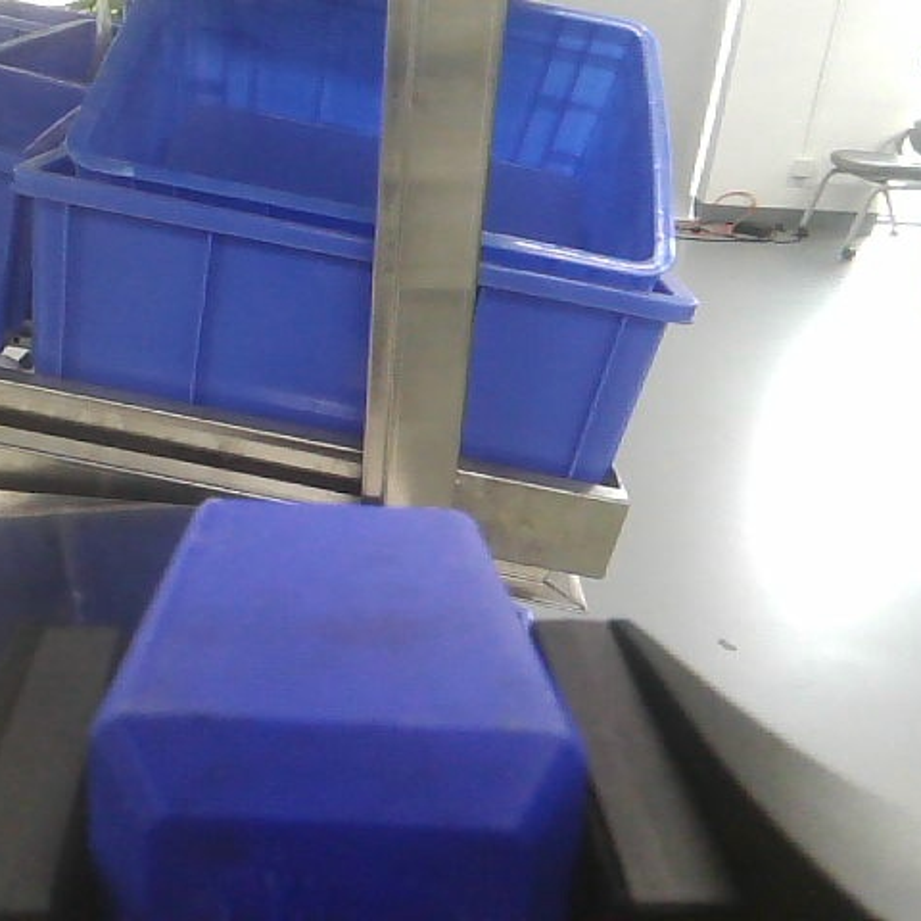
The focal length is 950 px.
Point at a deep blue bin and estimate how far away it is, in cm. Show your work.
Pixel: (336, 737)
Endpoints: (100, 710), (565, 710)
Size in pixels = 565 - 100 = 465 px
Real size ~ 3.9 cm
Depth = focal length * real size / size in pixels = 950 * 3.9 / 465 = 8.0 cm
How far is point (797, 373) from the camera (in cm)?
277.8
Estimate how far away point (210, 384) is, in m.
0.68
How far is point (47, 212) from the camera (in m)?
0.63
